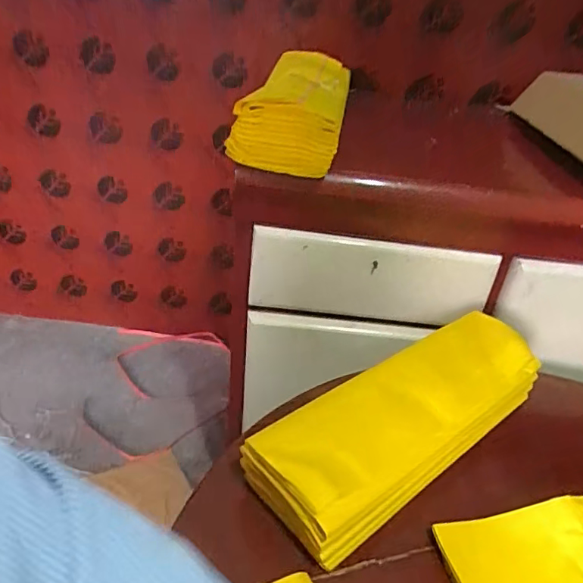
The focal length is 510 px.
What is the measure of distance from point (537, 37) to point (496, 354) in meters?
0.875

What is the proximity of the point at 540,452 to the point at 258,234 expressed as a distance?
17.23 inches

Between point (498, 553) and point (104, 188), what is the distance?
3.708ft

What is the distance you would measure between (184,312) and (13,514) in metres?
1.152

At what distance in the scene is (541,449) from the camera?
1.974ft

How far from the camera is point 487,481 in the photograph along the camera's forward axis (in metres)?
0.559

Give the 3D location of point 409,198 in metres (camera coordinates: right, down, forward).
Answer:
(0.144, -0.114, 0.630)

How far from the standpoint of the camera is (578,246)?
66.6cm

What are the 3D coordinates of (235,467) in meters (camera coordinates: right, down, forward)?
(-0.056, 0.177, 0.518)

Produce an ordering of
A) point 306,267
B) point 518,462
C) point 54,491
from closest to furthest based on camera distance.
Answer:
point 54,491
point 518,462
point 306,267

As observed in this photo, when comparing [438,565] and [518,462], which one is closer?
[438,565]

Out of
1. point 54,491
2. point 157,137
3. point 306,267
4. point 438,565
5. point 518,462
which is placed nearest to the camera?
point 54,491

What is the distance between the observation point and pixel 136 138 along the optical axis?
1.174 metres

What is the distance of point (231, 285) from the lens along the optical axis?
134.7cm

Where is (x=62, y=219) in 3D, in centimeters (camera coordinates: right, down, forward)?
(-57.7, -18.0, 129.4)

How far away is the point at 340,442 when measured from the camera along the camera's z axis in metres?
0.467

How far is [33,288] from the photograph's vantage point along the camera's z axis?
141.9cm

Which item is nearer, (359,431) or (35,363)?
(359,431)

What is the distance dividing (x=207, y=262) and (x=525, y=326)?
0.812m

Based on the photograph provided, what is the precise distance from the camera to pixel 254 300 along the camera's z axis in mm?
775

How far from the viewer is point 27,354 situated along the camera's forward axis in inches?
49.42

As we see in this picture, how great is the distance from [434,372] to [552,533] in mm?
181

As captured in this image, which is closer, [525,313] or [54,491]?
[54,491]
